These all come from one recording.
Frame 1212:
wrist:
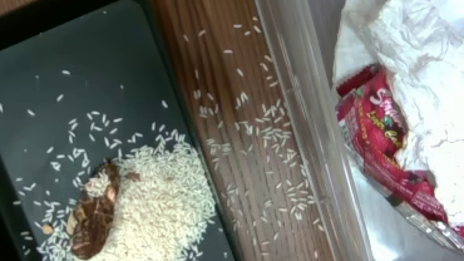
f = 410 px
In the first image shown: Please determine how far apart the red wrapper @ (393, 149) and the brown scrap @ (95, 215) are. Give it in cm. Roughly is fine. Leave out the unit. 21
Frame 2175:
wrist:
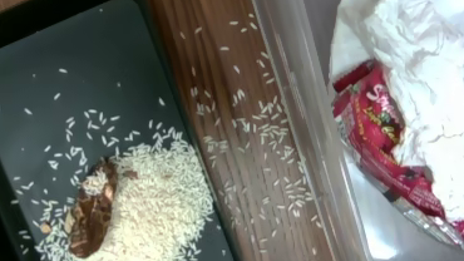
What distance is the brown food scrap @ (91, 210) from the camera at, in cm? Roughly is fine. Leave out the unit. 28
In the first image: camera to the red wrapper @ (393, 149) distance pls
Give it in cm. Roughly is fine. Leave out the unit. 29
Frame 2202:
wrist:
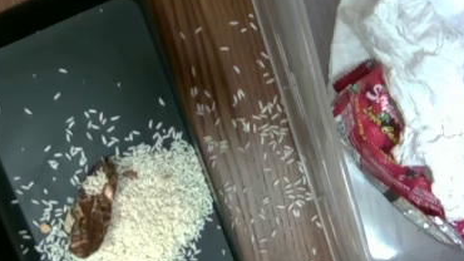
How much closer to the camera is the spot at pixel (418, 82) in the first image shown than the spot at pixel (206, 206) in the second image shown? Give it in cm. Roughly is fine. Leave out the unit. 4
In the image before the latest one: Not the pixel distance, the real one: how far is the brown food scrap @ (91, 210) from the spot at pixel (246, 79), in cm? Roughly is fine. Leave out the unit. 15
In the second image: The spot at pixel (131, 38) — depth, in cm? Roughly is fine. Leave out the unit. 29
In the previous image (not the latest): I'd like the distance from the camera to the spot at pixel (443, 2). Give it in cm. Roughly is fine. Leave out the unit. 27
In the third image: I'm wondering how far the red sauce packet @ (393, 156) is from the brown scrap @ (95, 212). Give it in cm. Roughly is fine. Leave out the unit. 21
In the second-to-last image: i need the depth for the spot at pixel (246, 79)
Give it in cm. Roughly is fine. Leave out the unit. 30
